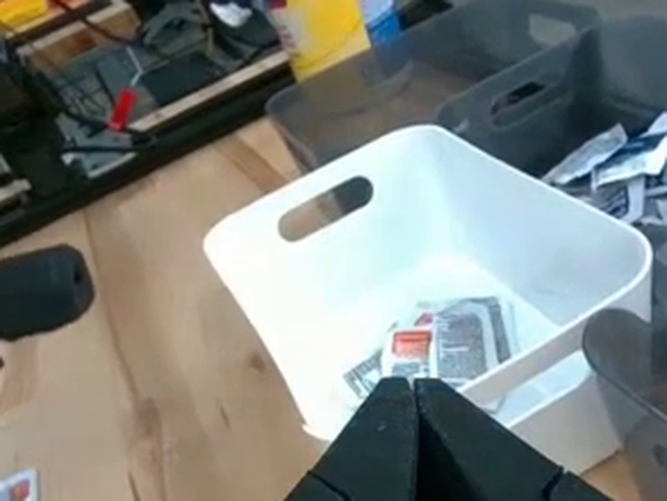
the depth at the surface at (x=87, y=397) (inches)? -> 17.7 inches
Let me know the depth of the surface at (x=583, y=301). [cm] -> 31.2 centimeters
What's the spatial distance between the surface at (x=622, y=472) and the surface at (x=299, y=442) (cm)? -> 15.0 centimeters
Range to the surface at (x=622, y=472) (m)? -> 0.271 meters
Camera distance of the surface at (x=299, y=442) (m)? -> 0.353 meters
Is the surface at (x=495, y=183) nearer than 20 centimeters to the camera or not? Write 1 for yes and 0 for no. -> 0
